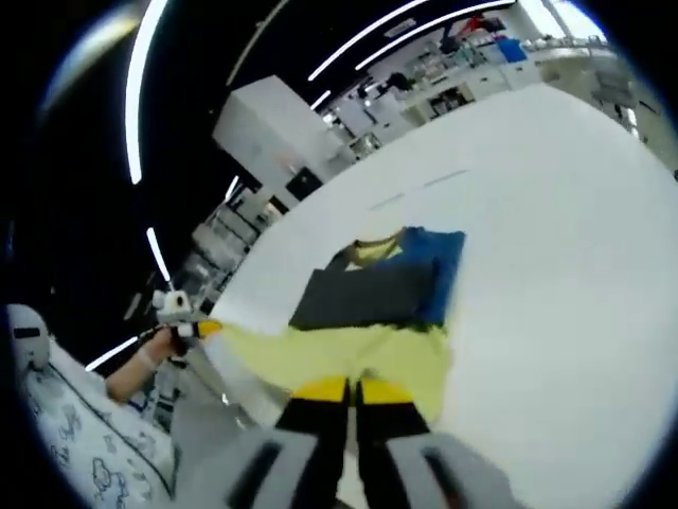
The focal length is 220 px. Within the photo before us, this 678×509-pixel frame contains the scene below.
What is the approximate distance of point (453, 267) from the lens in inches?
10.25

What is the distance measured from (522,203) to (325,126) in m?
3.21

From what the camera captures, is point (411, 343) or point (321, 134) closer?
point (411, 343)

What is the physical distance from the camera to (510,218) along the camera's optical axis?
0.24 meters

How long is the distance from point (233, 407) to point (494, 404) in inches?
20.96

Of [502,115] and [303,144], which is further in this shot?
[303,144]

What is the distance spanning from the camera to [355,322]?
1.025 feet

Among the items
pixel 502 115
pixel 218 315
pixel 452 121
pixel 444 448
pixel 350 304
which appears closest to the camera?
pixel 444 448

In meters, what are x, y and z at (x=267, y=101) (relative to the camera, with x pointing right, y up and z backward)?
(-1.089, 2.258, -2.166)

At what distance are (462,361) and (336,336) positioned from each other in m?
0.19

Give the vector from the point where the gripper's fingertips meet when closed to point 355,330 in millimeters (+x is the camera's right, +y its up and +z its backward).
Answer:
(-3, -28, -182)

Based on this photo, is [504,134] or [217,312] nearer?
[504,134]

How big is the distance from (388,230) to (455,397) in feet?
1.14

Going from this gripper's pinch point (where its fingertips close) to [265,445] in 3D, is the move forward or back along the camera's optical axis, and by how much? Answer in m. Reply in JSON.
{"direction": "back", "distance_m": 0.078}

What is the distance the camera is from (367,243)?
1.487ft

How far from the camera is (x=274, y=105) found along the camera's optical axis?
223.8 cm

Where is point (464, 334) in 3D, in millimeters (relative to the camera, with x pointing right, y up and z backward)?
(117, -64, -199)

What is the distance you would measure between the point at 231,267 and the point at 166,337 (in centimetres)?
545.4

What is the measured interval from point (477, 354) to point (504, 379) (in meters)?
0.04

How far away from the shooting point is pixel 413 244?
1.136ft

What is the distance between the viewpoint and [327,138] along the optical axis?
2.38 meters

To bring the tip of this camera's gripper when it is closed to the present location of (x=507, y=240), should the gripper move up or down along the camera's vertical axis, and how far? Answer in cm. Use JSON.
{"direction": "up", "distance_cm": 9.4}

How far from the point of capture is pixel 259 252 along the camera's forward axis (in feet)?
4.50

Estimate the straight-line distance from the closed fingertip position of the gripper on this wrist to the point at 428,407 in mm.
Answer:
110

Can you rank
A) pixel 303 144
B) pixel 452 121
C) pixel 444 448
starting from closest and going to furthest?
pixel 444 448
pixel 452 121
pixel 303 144

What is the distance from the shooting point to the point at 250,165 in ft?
9.26

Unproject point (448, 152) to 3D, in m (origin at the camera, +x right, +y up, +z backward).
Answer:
(0.265, 0.319, -0.492)
